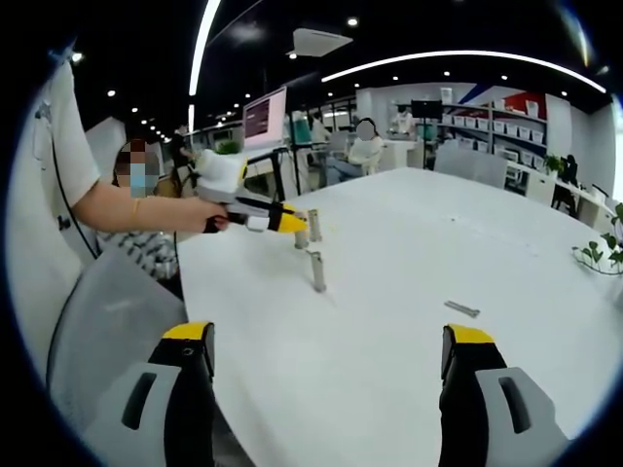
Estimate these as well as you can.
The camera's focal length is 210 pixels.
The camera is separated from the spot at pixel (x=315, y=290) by 30 centimeters.
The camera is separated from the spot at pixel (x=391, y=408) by 14 centimeters.
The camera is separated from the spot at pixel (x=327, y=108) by 532 centimeters.
